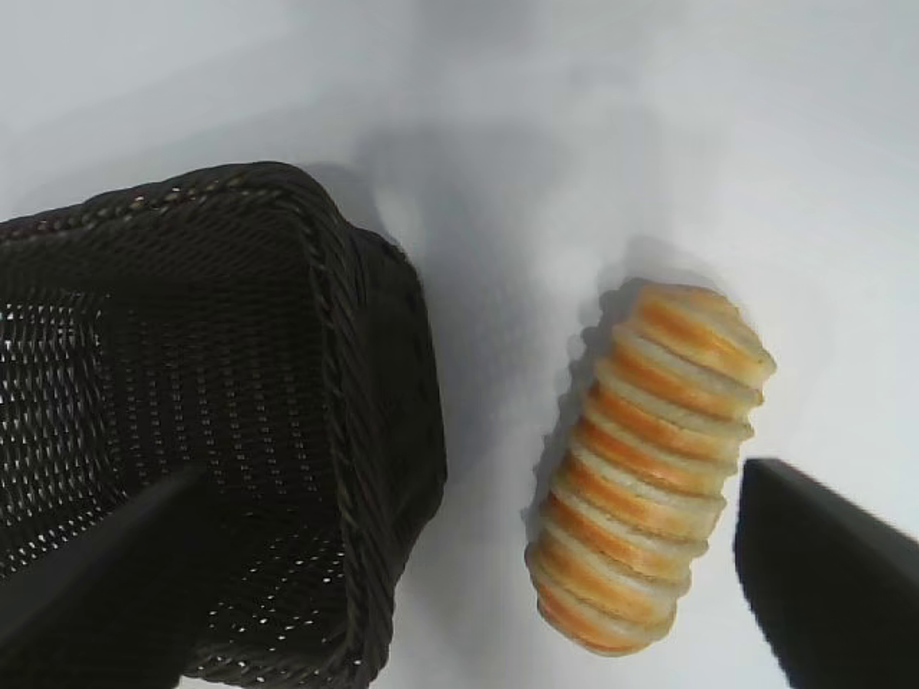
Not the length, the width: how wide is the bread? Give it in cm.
~6.1 centimeters.
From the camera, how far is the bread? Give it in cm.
~25.7 centimeters.
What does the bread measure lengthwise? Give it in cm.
~14.0 centimeters.
